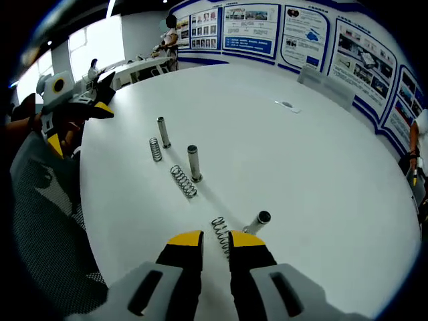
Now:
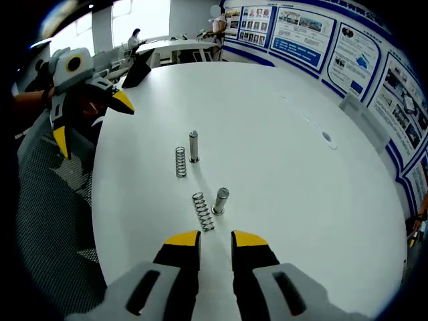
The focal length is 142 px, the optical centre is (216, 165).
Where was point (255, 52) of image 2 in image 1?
[209, 56]
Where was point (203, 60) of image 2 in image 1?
[161, 73]
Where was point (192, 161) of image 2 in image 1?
[165, 147]
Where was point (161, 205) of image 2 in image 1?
[145, 188]
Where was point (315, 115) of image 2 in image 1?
[273, 91]
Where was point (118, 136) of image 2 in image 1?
[98, 149]
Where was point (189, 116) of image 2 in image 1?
[157, 117]
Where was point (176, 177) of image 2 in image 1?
[154, 162]
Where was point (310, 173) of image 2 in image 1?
[277, 133]
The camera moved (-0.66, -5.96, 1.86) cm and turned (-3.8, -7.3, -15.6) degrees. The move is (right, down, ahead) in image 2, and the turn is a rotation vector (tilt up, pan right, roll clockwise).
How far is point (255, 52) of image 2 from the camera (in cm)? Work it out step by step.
Same point in image 1: (209, 56)
Lens distortion: too large to triangulate
Estimated depth ≈ 219.6 cm
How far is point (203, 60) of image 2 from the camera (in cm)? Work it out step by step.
Same point in image 1: (161, 73)
Lens distortion: too large to triangulate
Estimated depth ≈ 164.9 cm
